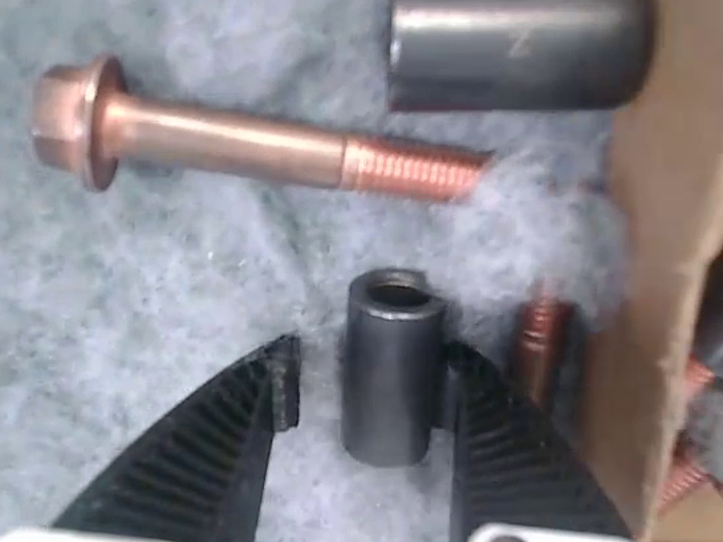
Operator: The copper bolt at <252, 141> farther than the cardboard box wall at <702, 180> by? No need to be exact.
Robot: 23 millimetres
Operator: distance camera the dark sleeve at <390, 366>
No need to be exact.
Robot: 109 millimetres
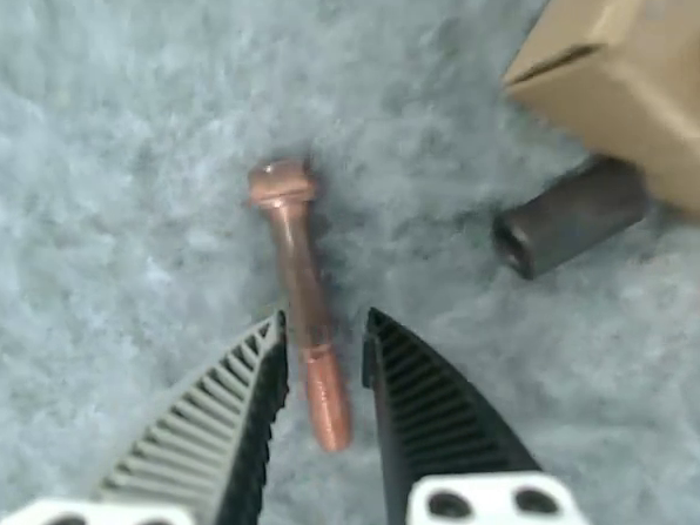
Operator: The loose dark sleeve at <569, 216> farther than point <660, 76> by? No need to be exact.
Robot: 25 millimetres
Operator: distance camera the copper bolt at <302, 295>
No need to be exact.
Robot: 121 millimetres
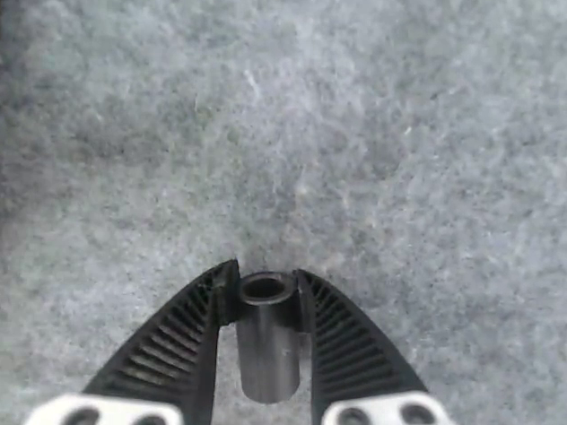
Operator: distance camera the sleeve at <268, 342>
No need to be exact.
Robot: 112 millimetres
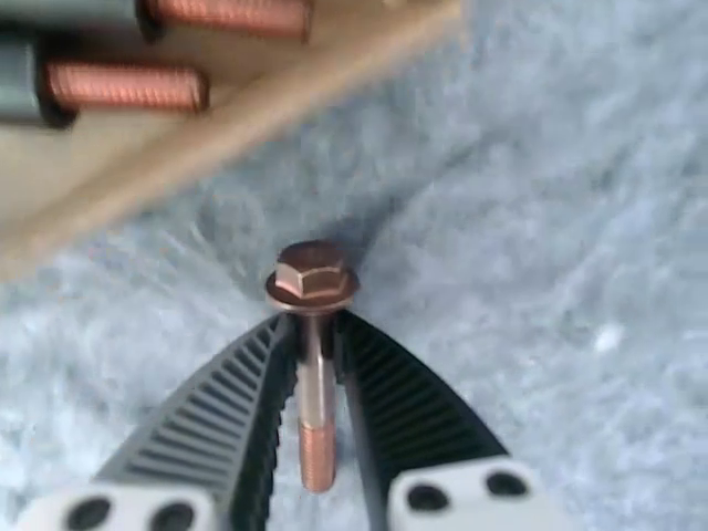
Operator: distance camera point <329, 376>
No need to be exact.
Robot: 124 millimetres
